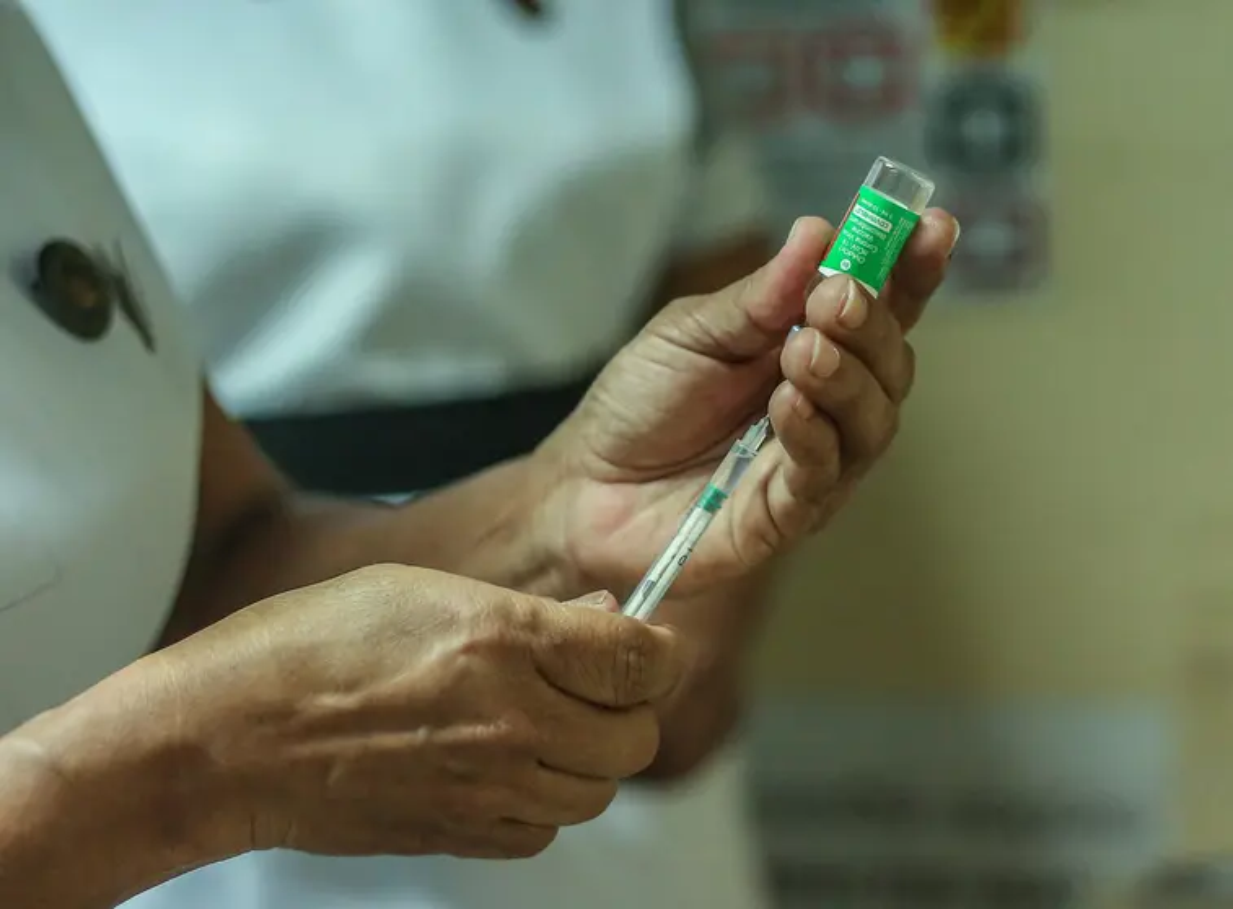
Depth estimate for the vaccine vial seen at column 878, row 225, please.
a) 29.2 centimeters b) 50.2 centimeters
b)
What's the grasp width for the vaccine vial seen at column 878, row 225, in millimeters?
16 millimeters
